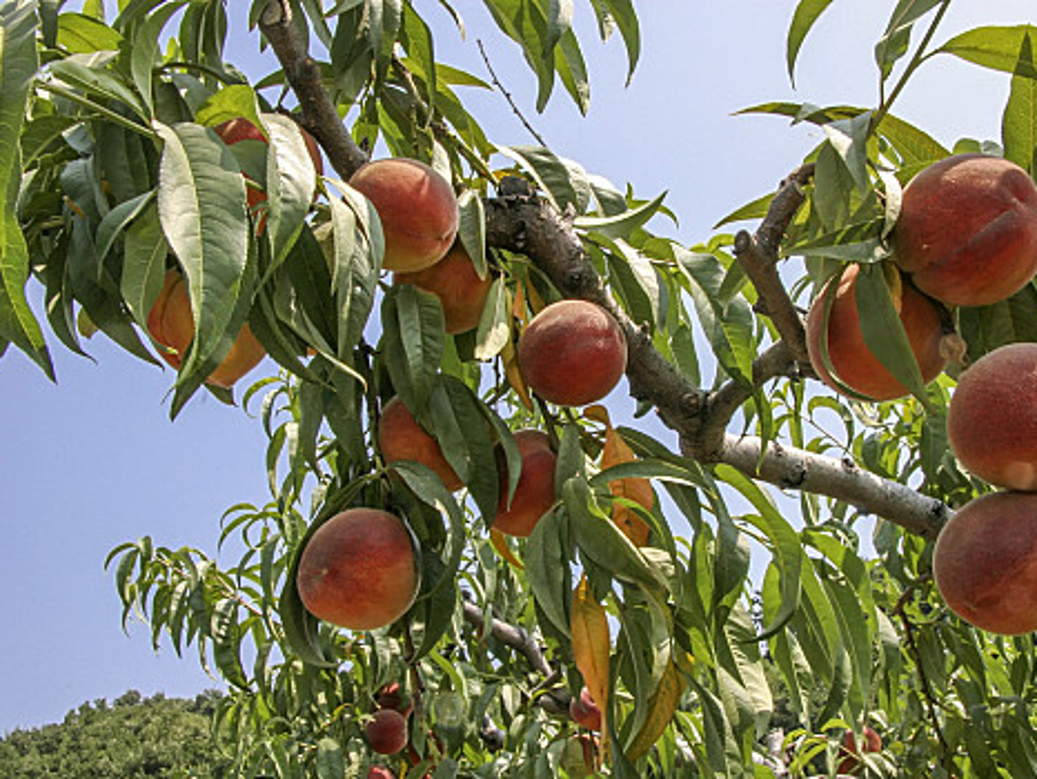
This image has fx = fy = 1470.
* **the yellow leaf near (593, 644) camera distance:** 84cm
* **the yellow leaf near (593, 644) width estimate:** 2cm
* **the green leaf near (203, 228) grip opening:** 4cm
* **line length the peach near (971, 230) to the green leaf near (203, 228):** 37cm
